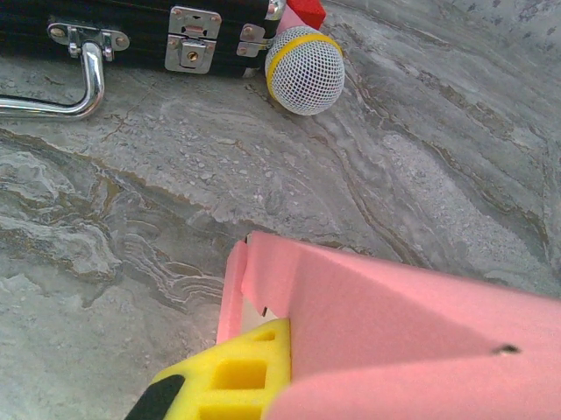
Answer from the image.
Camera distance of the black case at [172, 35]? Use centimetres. 18.4 centimetres
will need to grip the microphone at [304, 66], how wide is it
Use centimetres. 5.2 centimetres
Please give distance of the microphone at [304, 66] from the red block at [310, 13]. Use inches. 3.5 inches
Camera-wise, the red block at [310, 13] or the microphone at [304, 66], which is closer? the microphone
